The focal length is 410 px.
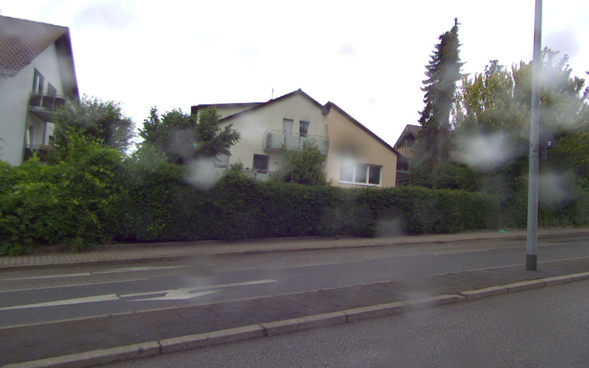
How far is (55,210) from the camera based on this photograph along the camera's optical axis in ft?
38.6

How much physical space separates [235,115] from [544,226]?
21.6 metres

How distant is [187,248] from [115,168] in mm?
3497

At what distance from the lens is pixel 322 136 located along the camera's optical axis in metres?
30.1

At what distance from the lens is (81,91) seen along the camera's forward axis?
1575cm

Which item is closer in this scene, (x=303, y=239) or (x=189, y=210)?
(x=189, y=210)

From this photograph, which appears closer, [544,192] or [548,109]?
[548,109]

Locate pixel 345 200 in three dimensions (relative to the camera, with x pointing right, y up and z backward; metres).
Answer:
(2.27, -0.72, -17.98)

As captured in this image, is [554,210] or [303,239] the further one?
[554,210]

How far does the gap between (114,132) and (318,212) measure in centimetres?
895

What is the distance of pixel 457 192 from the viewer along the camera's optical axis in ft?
73.1

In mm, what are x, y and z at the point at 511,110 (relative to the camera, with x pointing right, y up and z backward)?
(13651, 4458, -26193)

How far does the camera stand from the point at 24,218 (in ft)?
37.1

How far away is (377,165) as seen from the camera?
29.8 meters

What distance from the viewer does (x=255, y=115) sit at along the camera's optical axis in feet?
95.7

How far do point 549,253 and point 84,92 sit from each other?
1722 centimetres

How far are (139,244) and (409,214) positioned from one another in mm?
12698

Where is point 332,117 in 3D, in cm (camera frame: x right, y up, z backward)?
(271, 453, -2911)

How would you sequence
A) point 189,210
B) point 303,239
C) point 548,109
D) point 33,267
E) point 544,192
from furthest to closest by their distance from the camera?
point 544,192 → point 548,109 → point 303,239 → point 189,210 → point 33,267

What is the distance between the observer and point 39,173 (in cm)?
1271

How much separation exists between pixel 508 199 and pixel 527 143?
17.9 meters

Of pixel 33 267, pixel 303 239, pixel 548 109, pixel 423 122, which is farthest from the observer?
pixel 423 122

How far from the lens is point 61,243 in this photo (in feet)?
39.2
